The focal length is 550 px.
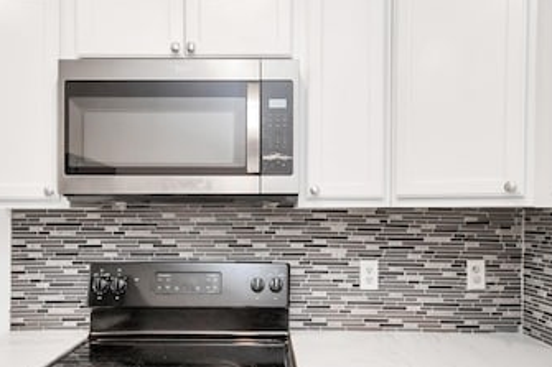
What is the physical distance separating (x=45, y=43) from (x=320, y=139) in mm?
957

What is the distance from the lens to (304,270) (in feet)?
6.89

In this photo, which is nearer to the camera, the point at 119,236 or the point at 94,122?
the point at 94,122

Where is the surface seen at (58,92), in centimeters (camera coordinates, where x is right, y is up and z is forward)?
(-69, 29, 170)

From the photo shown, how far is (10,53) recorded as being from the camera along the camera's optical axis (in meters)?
1.77

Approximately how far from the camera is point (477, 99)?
5.48ft

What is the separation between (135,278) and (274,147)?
0.75 metres

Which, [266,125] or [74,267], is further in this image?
[74,267]

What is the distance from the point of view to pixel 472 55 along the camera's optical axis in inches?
66.2

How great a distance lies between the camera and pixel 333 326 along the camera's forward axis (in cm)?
210

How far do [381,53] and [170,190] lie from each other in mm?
811

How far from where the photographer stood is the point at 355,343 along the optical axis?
1912 mm

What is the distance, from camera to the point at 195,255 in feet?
6.81

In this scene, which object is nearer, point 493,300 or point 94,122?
point 94,122

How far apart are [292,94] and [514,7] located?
66 cm

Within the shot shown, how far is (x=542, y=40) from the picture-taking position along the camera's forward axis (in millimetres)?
1571

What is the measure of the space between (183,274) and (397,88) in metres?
0.99

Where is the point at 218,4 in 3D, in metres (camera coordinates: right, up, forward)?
(-0.19, 0.58, 1.80)

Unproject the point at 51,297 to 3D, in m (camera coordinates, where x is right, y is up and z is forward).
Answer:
(-0.87, -0.44, 2.05)

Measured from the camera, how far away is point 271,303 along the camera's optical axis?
6.60 feet

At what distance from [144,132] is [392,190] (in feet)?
2.69
